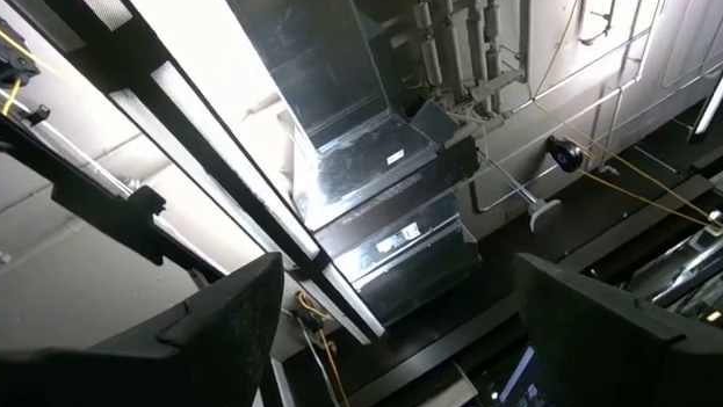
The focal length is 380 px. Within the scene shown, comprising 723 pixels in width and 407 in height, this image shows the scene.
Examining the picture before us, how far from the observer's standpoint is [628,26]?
2975 mm

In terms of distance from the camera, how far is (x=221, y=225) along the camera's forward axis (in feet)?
9.007

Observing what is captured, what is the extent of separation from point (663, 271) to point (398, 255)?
2510 mm

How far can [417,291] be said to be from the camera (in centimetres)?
364.0

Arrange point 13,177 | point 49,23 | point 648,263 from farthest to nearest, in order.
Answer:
point 648,263 → point 13,177 → point 49,23

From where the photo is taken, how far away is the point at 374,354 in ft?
11.807

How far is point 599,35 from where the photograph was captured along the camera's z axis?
289.4 centimetres

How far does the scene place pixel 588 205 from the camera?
3.767m

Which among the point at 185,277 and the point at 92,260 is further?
the point at 185,277

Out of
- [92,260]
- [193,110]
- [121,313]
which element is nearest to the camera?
[193,110]

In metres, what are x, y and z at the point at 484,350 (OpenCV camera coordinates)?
(1.132, 1.356, 3.442)

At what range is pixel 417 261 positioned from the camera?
3.296 m

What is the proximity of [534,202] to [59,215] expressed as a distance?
2974mm

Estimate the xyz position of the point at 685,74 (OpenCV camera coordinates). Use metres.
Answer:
(3.246, -1.293, 3.689)

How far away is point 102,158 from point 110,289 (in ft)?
3.463

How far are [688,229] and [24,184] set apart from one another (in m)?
5.004

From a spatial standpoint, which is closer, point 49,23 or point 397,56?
point 49,23

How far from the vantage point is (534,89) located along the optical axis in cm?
302.6

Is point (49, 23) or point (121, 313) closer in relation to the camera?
point (49, 23)

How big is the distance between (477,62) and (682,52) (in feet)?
8.328

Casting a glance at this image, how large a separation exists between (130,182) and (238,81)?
34.89 inches

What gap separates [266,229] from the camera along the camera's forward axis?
167.4cm

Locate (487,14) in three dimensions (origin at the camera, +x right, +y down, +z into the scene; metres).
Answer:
(0.762, -1.139, 2.244)
